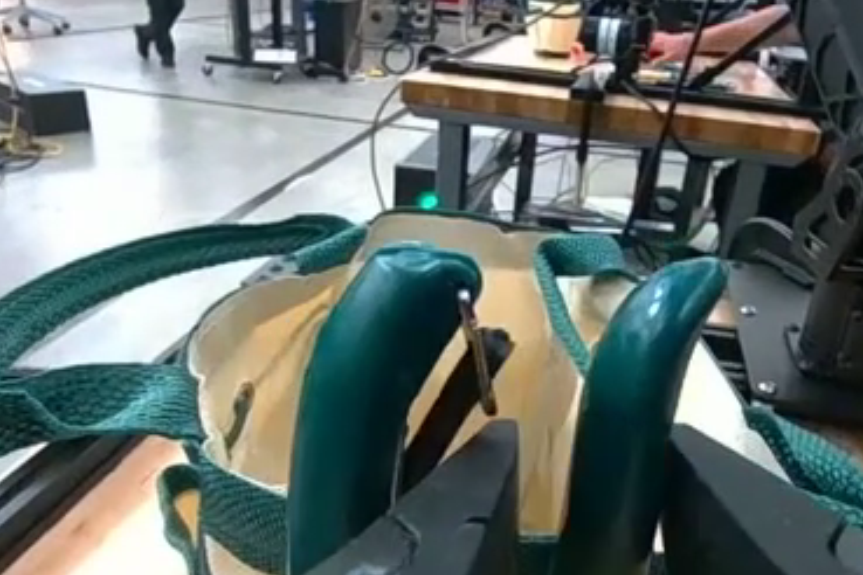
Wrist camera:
The camera sees the shears at pixel (x=590, y=543) at a depth of 9.6 centimeters.
For the arm to point straight at the shears at pixel (x=590, y=543), its up/down shift in the gripper's own frame is 0.2 centimeters down.
